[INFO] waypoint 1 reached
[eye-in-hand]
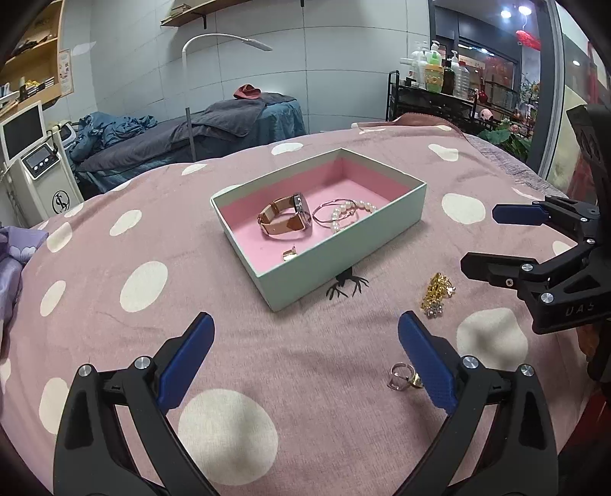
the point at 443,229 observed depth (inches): 9.2
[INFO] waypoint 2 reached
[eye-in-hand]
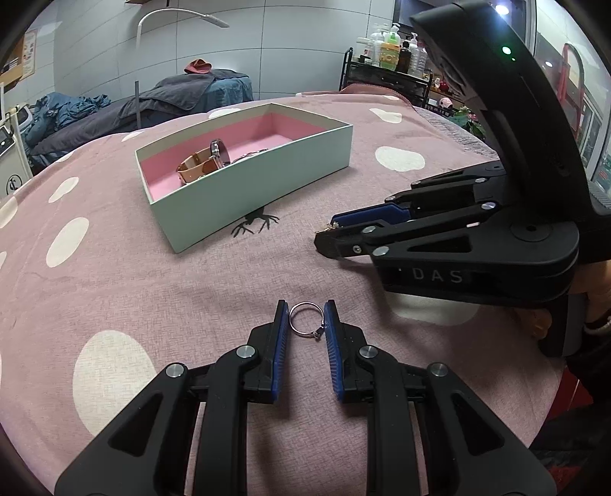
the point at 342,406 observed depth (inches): 3.4
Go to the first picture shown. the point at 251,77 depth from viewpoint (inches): 46.9
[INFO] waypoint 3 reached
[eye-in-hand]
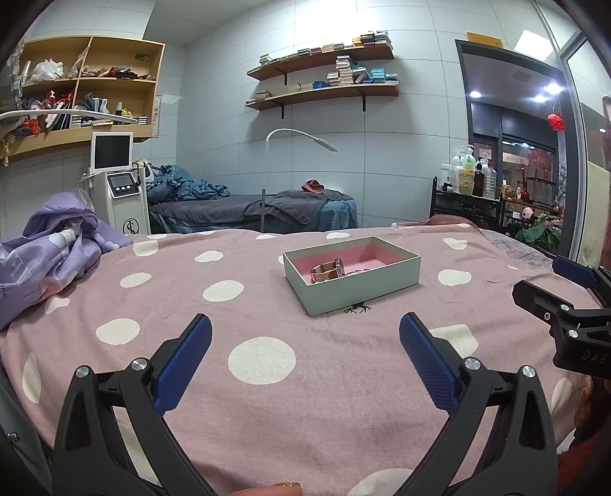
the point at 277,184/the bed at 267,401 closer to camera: bed at 267,401
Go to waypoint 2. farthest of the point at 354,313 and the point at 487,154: point at 487,154
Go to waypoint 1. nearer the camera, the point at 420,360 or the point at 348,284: point at 420,360
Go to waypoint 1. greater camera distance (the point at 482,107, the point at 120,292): point at 482,107
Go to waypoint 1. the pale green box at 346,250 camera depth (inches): 7.8
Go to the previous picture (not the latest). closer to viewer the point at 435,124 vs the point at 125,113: point at 435,124
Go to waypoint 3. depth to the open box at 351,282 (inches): 12.4
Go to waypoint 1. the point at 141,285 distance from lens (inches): 8.4
